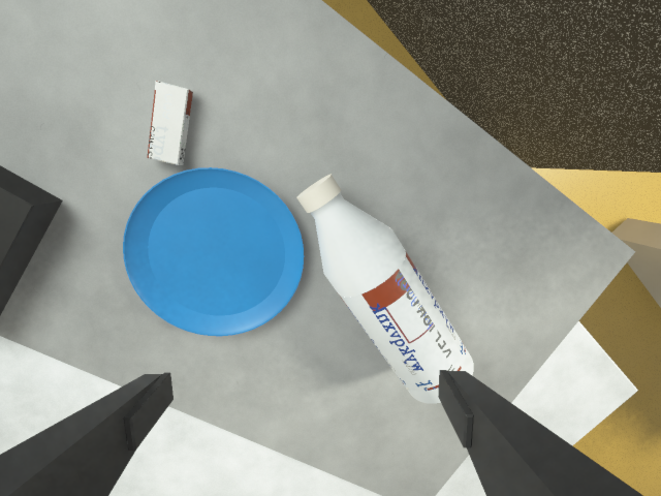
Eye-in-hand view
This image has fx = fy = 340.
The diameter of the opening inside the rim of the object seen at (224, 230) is 5.4 inches.
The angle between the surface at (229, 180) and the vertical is 64 degrees.
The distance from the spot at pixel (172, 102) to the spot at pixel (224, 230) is 3.8 inches.
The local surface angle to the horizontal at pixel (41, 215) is 90 degrees.
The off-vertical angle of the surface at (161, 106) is 90 degrees.
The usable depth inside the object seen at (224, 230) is 0.3 inches.
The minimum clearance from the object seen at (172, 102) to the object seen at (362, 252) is 3.5 inches.
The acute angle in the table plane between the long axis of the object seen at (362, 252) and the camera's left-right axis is 56 degrees.
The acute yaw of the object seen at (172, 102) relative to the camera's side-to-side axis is 76 degrees.
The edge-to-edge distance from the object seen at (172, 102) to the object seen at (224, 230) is 0.2 inches.
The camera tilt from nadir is 16 degrees.
